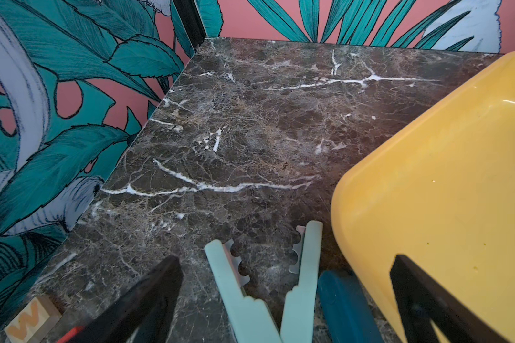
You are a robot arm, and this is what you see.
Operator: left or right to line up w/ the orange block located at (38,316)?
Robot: left
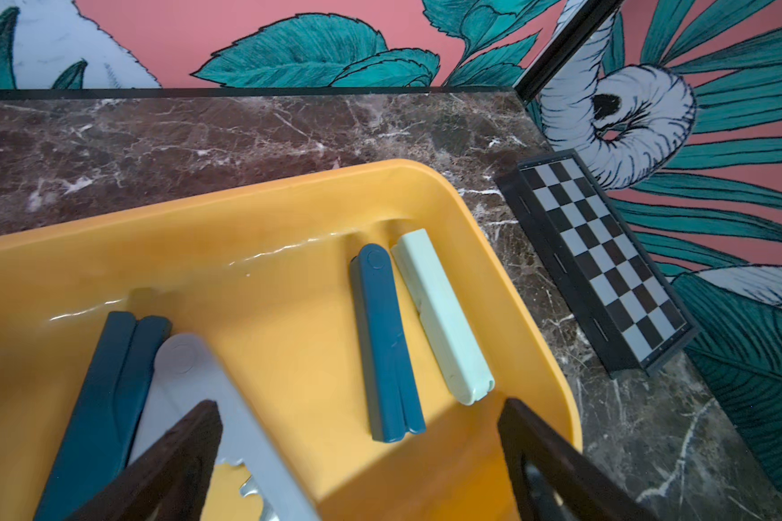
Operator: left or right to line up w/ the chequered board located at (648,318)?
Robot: right
